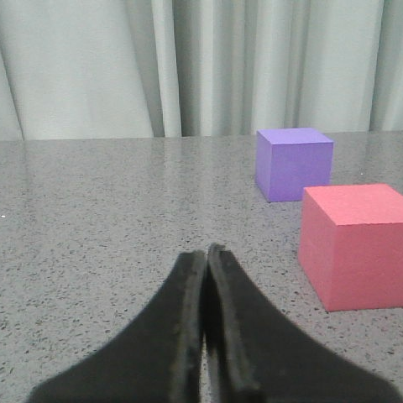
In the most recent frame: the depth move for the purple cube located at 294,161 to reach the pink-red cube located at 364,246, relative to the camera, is closer
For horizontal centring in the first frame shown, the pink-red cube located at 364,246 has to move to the left.
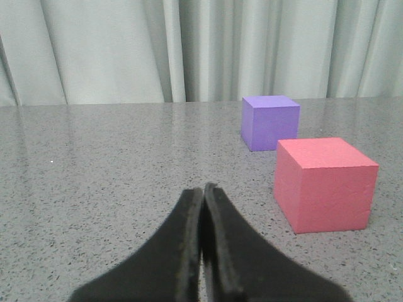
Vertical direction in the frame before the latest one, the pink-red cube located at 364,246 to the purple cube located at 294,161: up.
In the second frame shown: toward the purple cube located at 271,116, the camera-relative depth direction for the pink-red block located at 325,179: farther
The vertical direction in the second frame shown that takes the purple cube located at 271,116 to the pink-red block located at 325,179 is down.
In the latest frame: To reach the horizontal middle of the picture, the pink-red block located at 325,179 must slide left.
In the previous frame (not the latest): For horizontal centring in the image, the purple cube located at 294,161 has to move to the left.
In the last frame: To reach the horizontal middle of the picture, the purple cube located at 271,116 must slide left.
